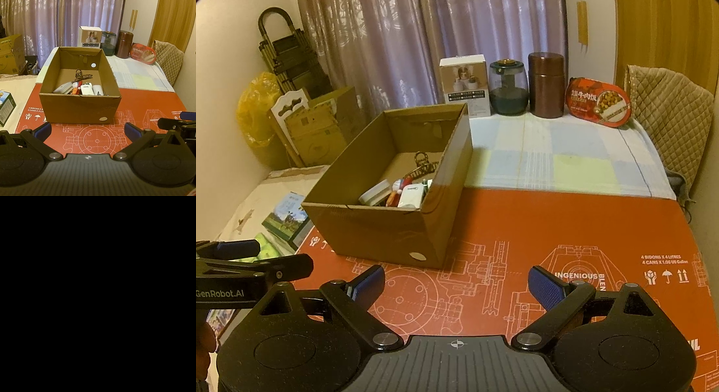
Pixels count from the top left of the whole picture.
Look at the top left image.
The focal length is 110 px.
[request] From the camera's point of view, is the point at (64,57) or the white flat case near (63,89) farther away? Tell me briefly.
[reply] The point at (64,57) lies farther out.
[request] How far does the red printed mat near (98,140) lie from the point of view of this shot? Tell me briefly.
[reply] The camera is 0.326 m from the red printed mat near (98,140).
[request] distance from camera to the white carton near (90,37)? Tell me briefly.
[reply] I'd estimate 0.627 m.
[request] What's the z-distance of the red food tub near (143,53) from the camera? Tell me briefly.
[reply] About 0.750 m.
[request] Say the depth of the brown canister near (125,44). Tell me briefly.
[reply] Estimated at 0.702 m.
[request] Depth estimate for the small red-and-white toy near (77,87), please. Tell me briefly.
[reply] Estimated at 0.418 m.
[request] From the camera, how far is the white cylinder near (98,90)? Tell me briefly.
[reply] 0.459 m from the camera.
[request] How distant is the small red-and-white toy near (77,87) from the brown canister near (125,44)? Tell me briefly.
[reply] Roughly 0.512 m.
